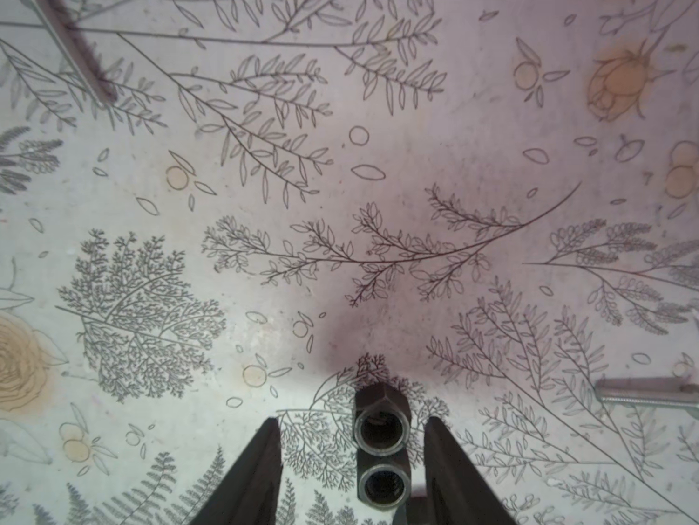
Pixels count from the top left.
If this image were mirrored left-to-right, would the silver screw at 691,398 then be to the left or right of the black nut at 381,404?
Left
Sweeping your eyes across the image from left to right, which do you reach first, the silver screw at 691,398 or the black nut at 381,404?
The black nut
